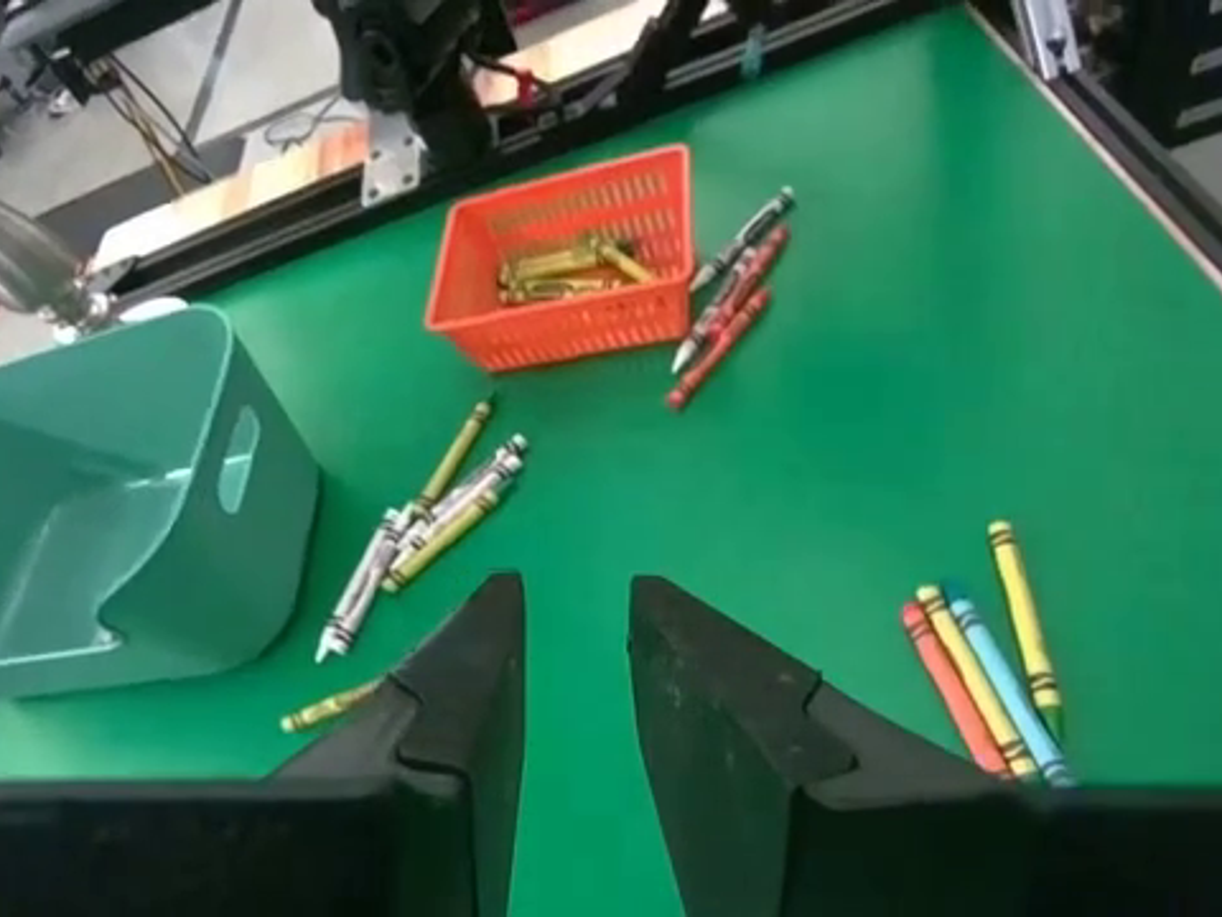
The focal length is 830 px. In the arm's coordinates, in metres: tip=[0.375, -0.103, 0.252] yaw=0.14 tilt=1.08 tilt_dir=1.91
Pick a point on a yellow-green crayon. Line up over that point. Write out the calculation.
Yellow-green crayon: pixel (1009, 561)
Going straight down, the gripper lands: below the picture
Error right in the picture ≈ 0.116 m
Error up in the picture ≈ 0.124 m
Picture right, in the arm's axes = (cos(yaw), sin(yaw)) = (cos(0.14), sin(0.14)) = (0.990, 0.140)
Picture up, in the arm's axes = (-sin(yaw), cos(yaw)) = (-0.140, 0.990)
Move = error right × picture right + error up × picture up = 0.116 × (0.990, 0.140) + 0.124 × (-0.140, 0.990) = (0.097, 0.139) m
Goal = tip + move = (0.375, -0.103) + (0.097, 0.139) = (0.472, 0.036) m
Length of the move = √(0.097² + 0.139²) = 0.169 m
Lined up already (within 0.02 m)? 0.169 ≥ 0.02, so no
